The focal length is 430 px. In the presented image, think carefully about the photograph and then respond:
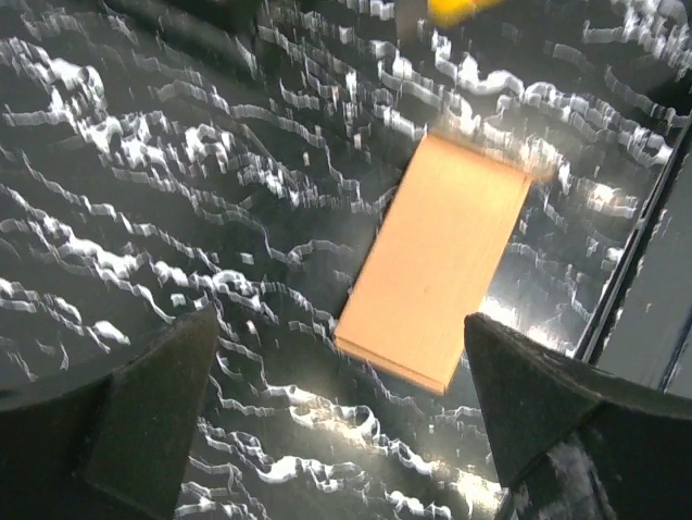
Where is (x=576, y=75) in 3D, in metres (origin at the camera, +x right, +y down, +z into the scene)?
(0.213, -0.170, 0.388)

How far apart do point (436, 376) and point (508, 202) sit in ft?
0.47

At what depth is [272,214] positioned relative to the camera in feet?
1.22

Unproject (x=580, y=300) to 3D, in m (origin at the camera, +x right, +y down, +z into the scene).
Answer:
(0.206, 0.036, 0.369)

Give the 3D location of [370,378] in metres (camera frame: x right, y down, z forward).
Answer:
(0.021, 0.101, 0.360)

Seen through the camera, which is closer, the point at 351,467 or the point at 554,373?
the point at 554,373

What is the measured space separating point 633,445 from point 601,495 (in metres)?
0.01

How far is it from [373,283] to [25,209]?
1.029 ft

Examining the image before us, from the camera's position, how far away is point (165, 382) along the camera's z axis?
10.5 centimetres

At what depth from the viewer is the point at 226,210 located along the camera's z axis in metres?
0.37

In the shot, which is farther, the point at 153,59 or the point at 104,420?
the point at 153,59

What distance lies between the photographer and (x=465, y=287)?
0.32 metres

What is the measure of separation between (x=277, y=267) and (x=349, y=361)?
0.335 feet

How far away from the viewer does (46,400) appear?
0.07m

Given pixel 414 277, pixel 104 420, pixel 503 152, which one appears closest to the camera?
pixel 104 420

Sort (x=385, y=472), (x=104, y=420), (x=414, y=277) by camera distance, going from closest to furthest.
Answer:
(x=104, y=420) → (x=414, y=277) → (x=385, y=472)

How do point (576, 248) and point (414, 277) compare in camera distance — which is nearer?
point (414, 277)

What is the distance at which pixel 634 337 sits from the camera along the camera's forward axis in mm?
364

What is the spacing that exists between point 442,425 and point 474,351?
25.1 cm

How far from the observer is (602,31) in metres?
0.39

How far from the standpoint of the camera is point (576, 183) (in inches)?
14.91

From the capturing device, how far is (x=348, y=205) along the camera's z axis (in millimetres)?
374

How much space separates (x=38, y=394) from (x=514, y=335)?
0.350ft
